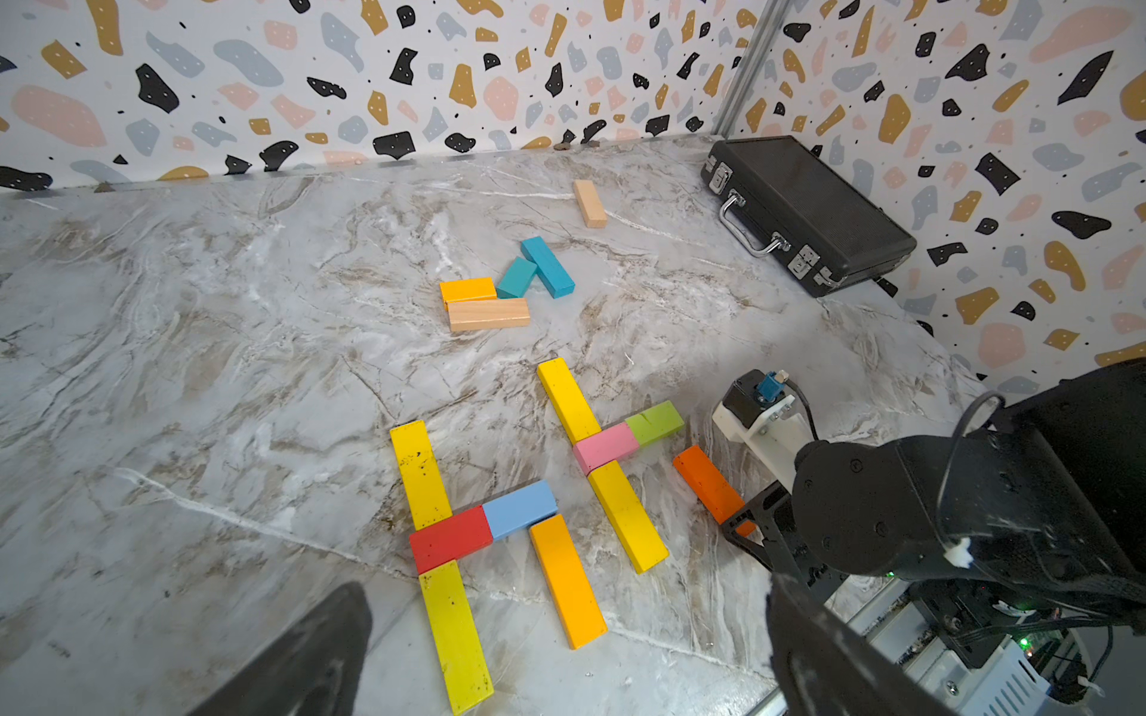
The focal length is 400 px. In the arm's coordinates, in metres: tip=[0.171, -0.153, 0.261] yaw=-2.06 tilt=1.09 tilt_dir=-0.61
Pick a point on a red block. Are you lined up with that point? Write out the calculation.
Red block: at (459, 535)
Where the gripper would land if lowered vertically: (493, 649)
Error right in the image ≈ -0.035 m
Error up in the image ≈ 0.072 m
Image right, in the arm's axes = (cos(yaw), sin(yaw)) = (cos(-2.06), sin(-2.06)) = (-0.470, -0.883)
Image up, in the arm's axes = (-sin(yaw), cos(yaw)) = (0.883, -0.470)
Move = error right × image right + error up × image up = -0.035 × (-0.470, -0.883) + 0.072 × (0.883, -0.470) = (0.080, -0.003) m
New position = tip + move = (0.171, -0.153) + (0.080, -0.003) = (0.251, -0.156) m
Distance to move = √(0.080² + (-0.003)²) = 0.080 m
Lined up (within 0.02 m)? 0.080 ≥ 0.02, so no
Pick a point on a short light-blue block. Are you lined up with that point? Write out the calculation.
Short light-blue block: at (551, 272)
Where the gripper would land if lowered vertically: (493, 649)
Error right in the image ≈ 0.033 m
Error up in the image ≈ 0.371 m
Image right, in the arm's axes = (cos(yaw), sin(yaw)) = (cos(-2.06), sin(-2.06)) = (-0.470, -0.883)
Image up, in the arm's axes = (-sin(yaw), cos(yaw)) = (0.883, -0.470)
Move = error right × image right + error up × image up = 0.033 × (-0.470, -0.883) + 0.371 × (0.883, -0.470) = (0.312, -0.204) m
New position = tip + move = (0.171, -0.153) + (0.312, -0.204) = (0.483, -0.357) m
Distance to move = √(0.312² + (-0.204)²) = 0.373 m
Lined up (within 0.02 m)? 0.373 ≥ 0.02, so no
